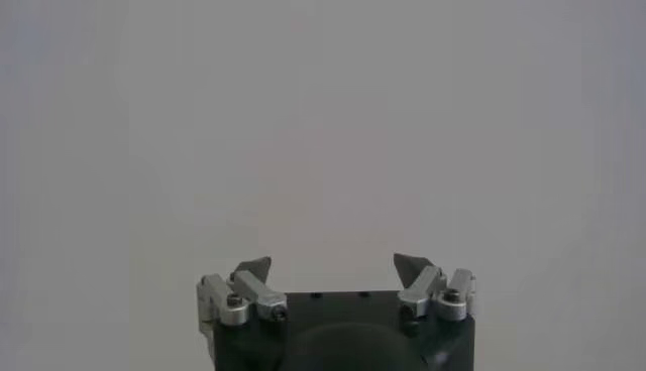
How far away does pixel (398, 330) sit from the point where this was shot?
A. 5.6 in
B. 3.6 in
A.
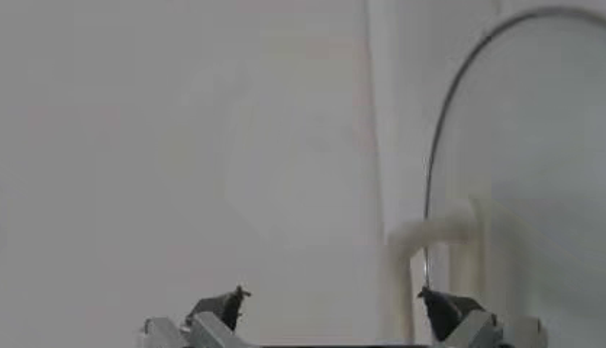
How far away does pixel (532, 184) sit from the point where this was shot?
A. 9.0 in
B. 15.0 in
A.
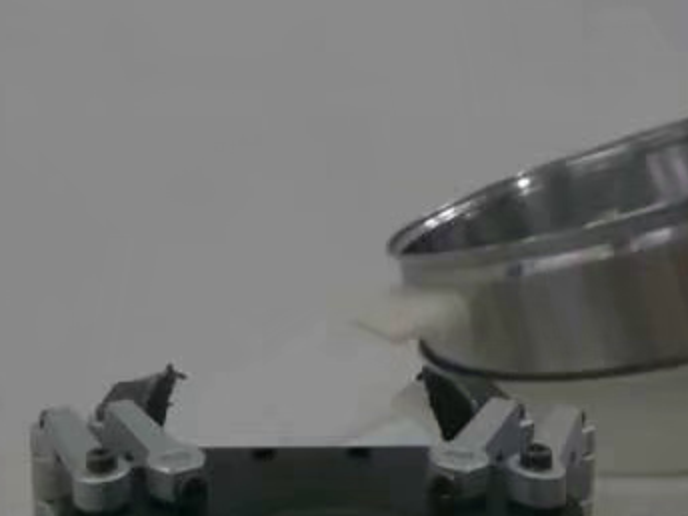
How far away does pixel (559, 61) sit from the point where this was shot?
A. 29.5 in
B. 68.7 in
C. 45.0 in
A.
